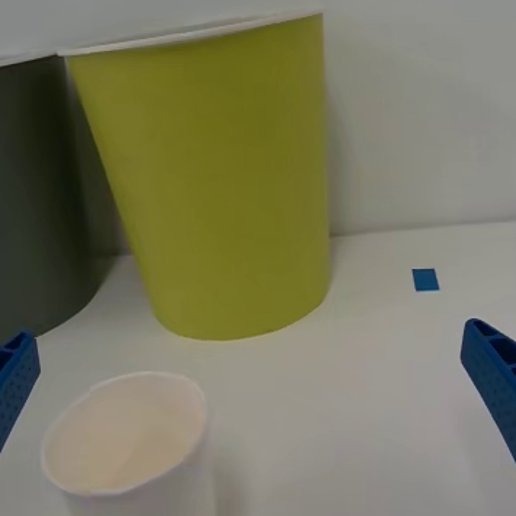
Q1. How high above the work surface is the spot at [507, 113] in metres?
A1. The spot at [507, 113] is 0.108 metres above the work surface.

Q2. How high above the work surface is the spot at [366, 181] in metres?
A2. Relative to the work surface, the height of the spot at [366, 181] is 0.055 metres.

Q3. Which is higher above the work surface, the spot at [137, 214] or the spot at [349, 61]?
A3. The one that's higher is the spot at [349, 61].

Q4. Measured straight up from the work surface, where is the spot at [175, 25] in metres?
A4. The spot at [175, 25] is 0.230 metres above the work surface.

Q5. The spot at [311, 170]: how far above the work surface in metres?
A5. Relative to the work surface, the height of the spot at [311, 170] is 0.116 metres.

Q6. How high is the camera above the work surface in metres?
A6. The camera is 0.245 metres above the work surface.

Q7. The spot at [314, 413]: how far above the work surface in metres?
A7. The spot at [314, 413] is 0.000 metres above the work surface.

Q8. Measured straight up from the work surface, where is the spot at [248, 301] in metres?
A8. Relative to the work surface, the height of the spot at [248, 301] is 0.031 metres.

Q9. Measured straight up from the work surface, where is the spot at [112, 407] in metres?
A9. The spot at [112, 407] is 0.073 metres above the work surface.

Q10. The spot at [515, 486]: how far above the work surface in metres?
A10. Measured up from the work surface, the spot at [515, 486] is at 0.000 metres.

